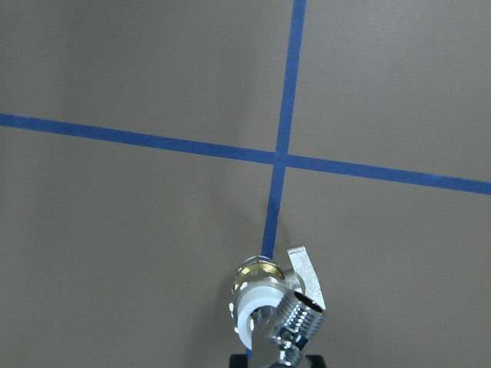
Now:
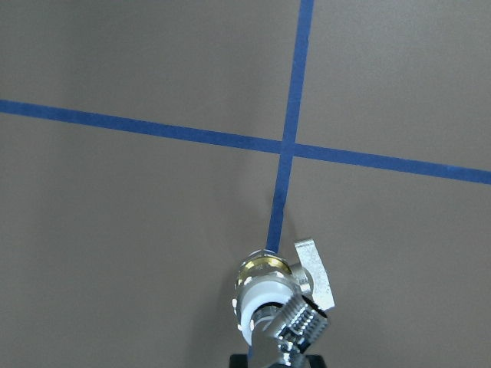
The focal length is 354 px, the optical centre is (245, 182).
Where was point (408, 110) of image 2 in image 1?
[393, 123]
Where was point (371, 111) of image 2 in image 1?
[359, 124]
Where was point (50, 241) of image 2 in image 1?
[53, 250]
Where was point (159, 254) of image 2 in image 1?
[158, 260]
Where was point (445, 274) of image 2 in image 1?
[430, 277]
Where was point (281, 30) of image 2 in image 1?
[274, 48]
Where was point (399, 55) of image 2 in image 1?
[384, 71]
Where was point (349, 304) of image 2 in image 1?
[340, 307]
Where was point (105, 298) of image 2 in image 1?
[107, 304]
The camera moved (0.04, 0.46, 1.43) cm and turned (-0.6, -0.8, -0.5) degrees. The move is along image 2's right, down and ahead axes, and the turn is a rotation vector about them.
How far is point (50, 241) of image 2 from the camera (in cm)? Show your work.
Match in image 1: (53, 250)
Lens distortion: small
With the camera's turn undone = (53, 250) rotated by (0.6, 0.8, 0.5) degrees = (59, 244)
Parallax in x = 59 − 50 = 9 px, too small to triangulate
Depth ≈ 27.6 cm
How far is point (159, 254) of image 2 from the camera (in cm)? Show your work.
Match in image 1: (158, 260)
Lens distortion: small
With the camera's turn undone = (158, 260) rotated by (0.6, 0.8, 0.5) degrees = (163, 255)
Parallax in x = 163 − 159 = 4 px, too small to triangulate
Depth ≈ 27.5 cm
